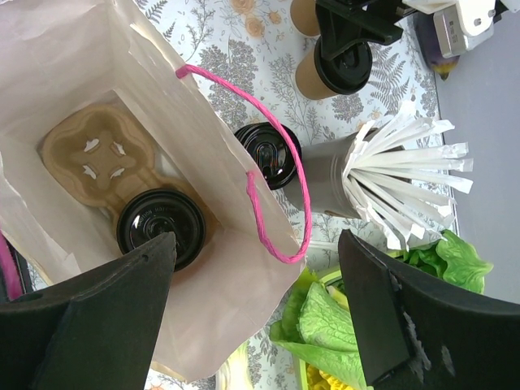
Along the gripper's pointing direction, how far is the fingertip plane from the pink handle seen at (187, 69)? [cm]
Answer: It's 9.3 cm.
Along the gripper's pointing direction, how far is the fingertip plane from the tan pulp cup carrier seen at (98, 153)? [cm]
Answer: It's 20.7 cm.
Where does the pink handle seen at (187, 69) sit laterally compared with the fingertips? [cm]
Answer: Maybe 4.1 cm to the left.
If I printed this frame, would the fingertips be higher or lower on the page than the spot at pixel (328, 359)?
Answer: In the frame, the fingertips appear higher than the spot at pixel (328, 359).
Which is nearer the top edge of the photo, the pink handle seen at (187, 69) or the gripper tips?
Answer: The pink handle seen at (187, 69) is closer to the top edge than the gripper tips.
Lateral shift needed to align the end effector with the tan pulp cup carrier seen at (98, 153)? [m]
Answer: Approximately 0.196 m to the left.
